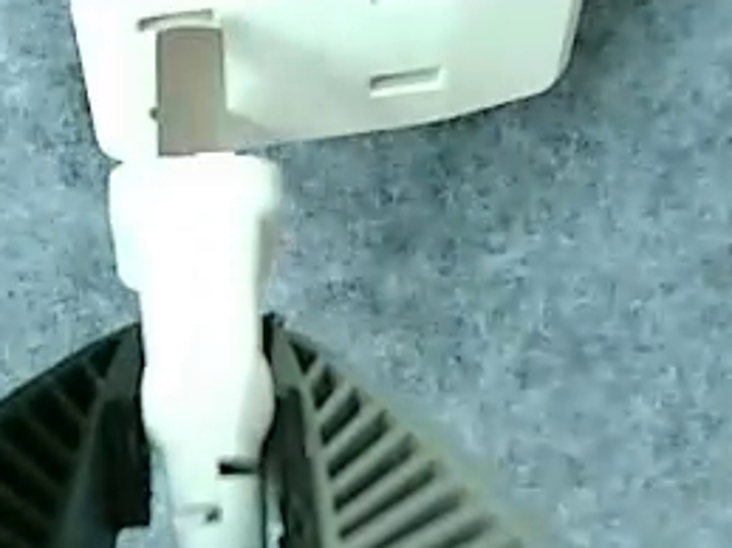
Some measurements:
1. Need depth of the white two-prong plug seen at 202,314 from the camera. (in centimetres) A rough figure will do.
I'd estimate 12cm.
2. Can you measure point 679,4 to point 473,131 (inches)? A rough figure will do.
I get 1in.
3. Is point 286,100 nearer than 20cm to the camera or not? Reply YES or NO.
YES.
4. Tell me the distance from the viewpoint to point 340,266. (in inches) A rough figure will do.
6in, roughly.
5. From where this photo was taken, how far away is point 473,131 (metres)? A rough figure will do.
About 0.15m.
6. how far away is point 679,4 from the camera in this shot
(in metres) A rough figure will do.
Approximately 0.15m.
